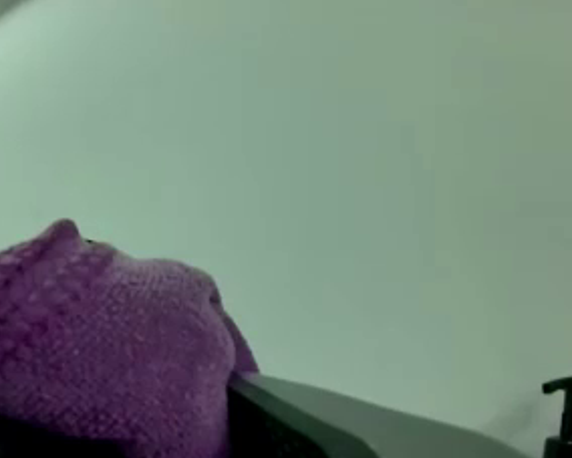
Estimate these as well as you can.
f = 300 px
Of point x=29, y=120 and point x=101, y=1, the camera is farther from point x=101, y=1.
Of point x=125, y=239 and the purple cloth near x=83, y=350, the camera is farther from point x=125, y=239.
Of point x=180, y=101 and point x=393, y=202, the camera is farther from point x=180, y=101.
